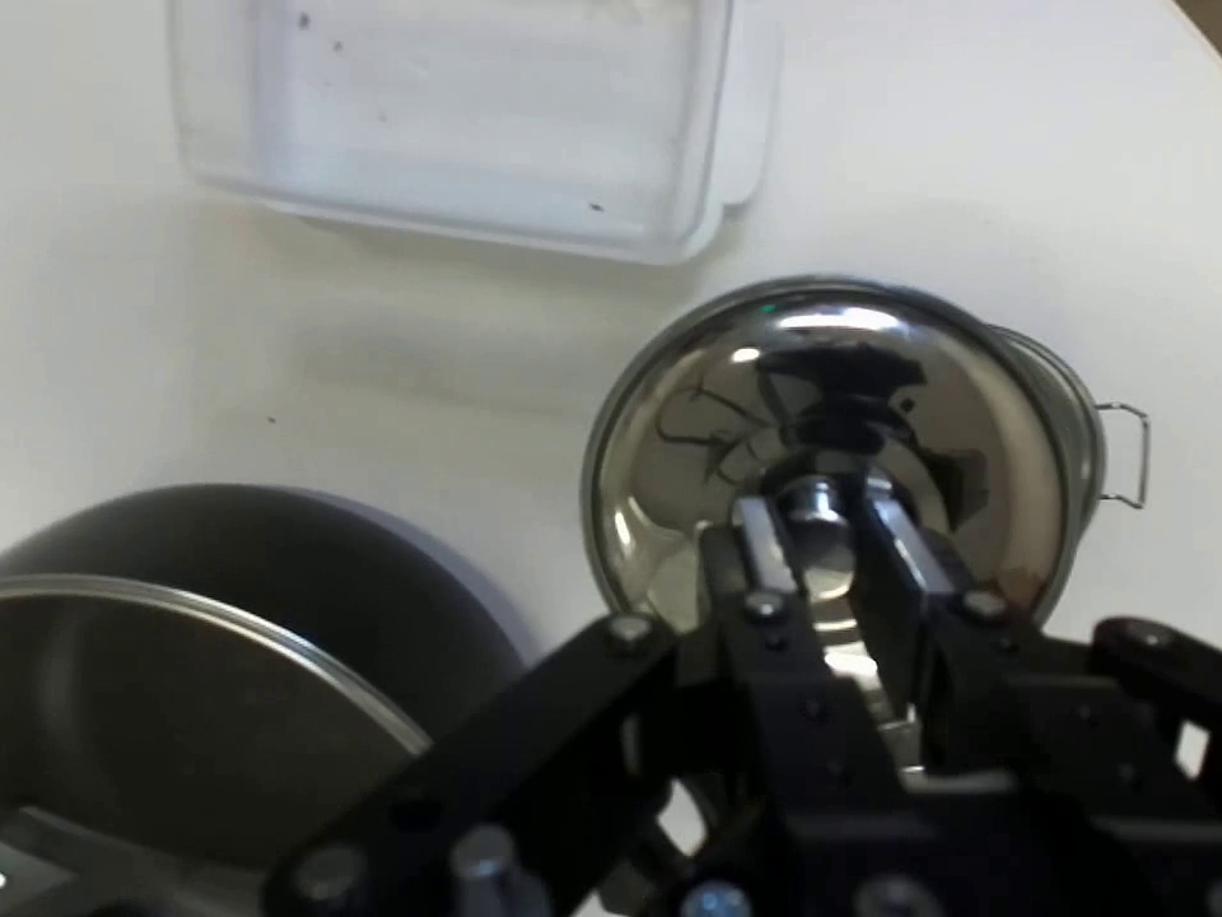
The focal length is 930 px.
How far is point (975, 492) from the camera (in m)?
0.191
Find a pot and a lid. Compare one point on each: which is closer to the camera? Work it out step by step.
Pot: at (125, 711), depth ≈ 39.7 cm
Lid: at (831, 377), depth ≈ 18.8 cm
Comparison: 18.8 < 39.7
Closer to the camera: lid
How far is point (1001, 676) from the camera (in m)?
0.108
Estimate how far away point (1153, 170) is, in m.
0.299
